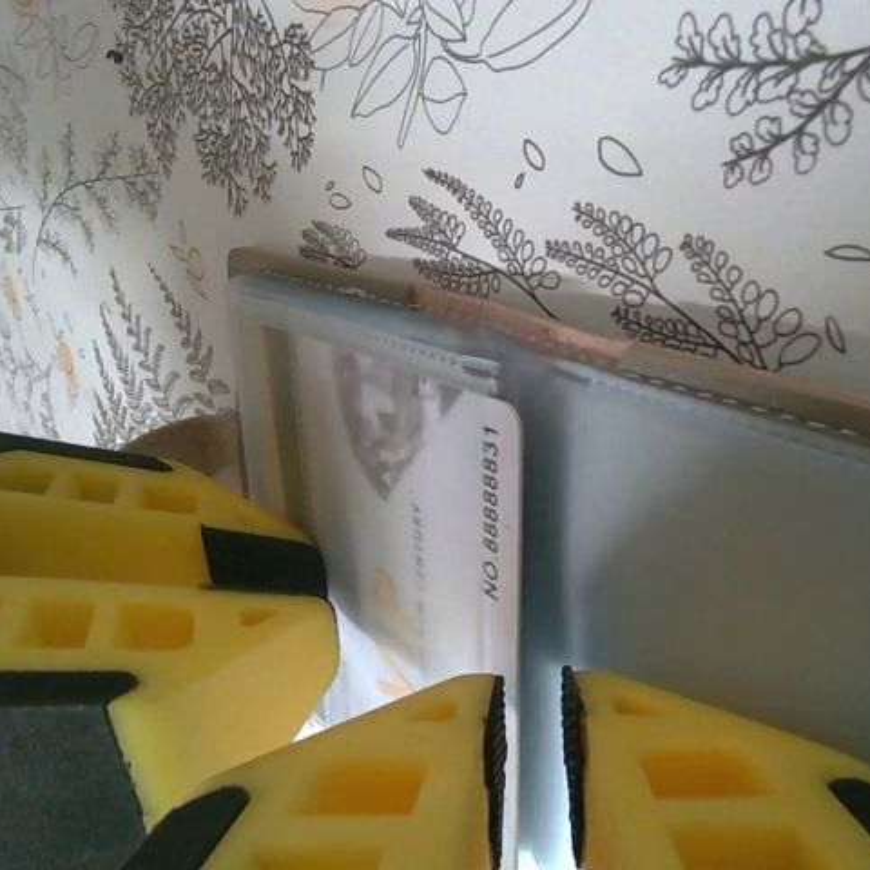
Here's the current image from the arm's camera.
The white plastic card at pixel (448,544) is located 26 millimeters from the end effector's fingertips.
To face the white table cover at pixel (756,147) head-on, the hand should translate 22 millimeters right and 68 millimeters up.
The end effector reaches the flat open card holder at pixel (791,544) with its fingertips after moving 26 millimeters right, 31 millimeters up and 9 millimeters back.
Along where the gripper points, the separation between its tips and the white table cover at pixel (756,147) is 8 millimeters.
